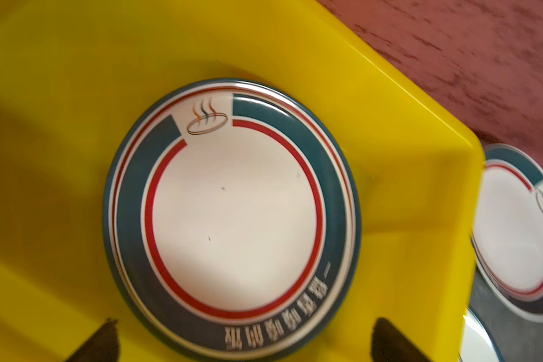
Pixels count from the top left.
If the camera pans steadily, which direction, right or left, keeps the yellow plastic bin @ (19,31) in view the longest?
Left.
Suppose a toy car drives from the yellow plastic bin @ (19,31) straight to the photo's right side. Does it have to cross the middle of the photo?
Yes.
